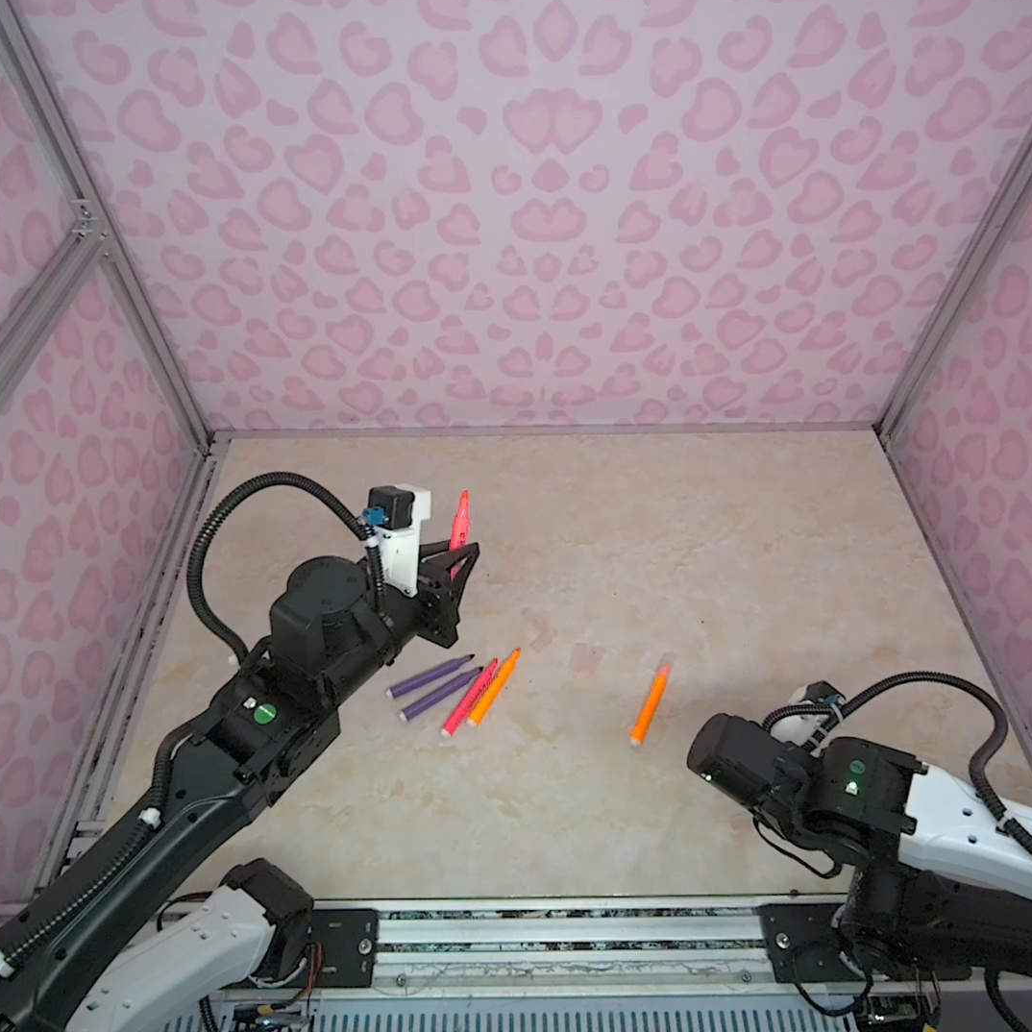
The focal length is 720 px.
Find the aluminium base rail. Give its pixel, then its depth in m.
(695, 929), 0.759 m
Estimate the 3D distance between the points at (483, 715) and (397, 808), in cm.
14.9
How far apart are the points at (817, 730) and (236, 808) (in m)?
0.529
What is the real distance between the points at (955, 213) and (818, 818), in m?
0.837
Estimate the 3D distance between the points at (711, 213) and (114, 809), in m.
1.065
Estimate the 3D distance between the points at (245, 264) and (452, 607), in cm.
65.0
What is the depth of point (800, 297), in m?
1.074
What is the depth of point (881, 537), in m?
1.095
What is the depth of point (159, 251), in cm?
100.3
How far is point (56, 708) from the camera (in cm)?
89.1
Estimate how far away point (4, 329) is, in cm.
79.1
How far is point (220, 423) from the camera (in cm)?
125.4
